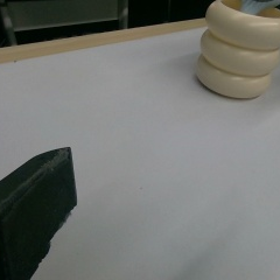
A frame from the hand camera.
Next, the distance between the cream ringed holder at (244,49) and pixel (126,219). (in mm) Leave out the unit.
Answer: 219
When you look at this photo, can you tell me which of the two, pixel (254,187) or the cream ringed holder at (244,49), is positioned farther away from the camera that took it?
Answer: cream ringed holder at (244,49)
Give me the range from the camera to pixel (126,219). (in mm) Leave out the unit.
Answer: 177
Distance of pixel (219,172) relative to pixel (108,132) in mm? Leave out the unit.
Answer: 109
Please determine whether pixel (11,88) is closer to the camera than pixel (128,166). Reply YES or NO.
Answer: NO
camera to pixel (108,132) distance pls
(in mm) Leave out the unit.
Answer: 246
